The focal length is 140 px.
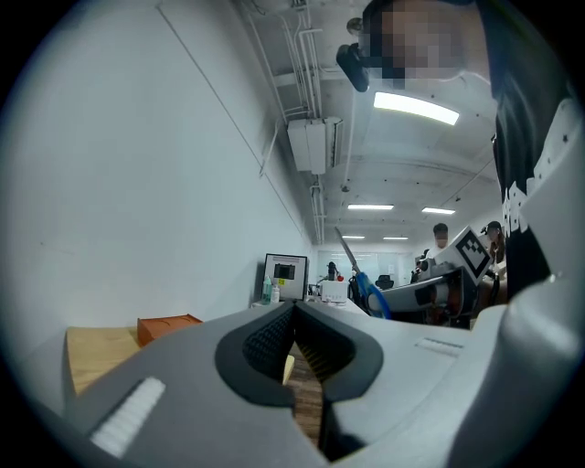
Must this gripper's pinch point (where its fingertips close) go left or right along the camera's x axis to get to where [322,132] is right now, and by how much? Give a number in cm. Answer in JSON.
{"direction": "right", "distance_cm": 41.8}

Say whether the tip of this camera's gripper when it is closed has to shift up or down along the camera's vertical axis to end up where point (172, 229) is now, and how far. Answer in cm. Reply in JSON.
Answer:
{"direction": "up", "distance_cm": 6.7}

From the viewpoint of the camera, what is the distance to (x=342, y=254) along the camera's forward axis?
5565mm

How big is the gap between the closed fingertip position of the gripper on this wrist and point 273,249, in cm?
180.9

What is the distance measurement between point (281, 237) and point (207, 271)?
5.079 feet

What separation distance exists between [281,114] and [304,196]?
9.007 feet

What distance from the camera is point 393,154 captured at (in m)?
2.365

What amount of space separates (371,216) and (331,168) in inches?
124.40

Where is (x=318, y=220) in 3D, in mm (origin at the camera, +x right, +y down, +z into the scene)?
(900, -402, 4590)

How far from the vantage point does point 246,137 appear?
3.690 ft

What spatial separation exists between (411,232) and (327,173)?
5.166 m

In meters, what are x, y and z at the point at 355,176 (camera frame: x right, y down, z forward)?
(1.706, -1.508, 3.388)

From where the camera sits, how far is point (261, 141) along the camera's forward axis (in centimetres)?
144.1

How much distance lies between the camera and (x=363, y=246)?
18.602 feet

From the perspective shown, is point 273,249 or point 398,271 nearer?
point 273,249

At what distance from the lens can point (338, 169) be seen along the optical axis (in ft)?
10.633

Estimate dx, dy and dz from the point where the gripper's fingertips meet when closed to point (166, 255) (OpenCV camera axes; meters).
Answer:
(-0.601, 0.055, 0.409)

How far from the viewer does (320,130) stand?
64.84 inches

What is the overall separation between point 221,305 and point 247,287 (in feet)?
1.183

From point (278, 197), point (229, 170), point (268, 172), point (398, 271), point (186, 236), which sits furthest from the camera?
point (398, 271)

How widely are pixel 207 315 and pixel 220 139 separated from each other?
121.8 centimetres

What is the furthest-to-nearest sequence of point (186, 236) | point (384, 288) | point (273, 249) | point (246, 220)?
point (384, 288)
point (273, 249)
point (246, 220)
point (186, 236)

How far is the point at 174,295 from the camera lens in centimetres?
53.3

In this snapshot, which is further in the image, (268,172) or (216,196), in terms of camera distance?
(268,172)

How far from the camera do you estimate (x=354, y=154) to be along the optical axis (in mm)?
2659

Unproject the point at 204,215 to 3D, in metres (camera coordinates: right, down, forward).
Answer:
(-0.533, -0.106, 0.757)

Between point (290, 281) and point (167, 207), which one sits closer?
point (167, 207)
